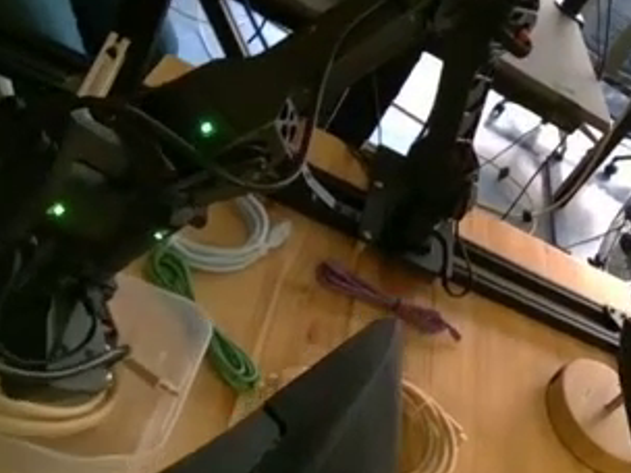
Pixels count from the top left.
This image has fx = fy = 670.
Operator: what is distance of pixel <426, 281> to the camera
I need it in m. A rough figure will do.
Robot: 0.83 meters
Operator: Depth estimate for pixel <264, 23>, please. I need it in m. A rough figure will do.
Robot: 1.10 meters
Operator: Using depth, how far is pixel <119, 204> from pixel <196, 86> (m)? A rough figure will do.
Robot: 0.08 meters
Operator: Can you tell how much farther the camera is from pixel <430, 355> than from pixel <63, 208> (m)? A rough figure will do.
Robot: 0.35 meters
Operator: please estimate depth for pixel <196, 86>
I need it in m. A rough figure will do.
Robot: 0.43 meters
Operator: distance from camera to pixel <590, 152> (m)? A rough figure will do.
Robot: 2.92 meters
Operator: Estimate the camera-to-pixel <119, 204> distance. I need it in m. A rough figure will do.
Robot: 0.42 meters
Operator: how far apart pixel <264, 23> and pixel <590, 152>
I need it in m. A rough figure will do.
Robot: 2.26 meters
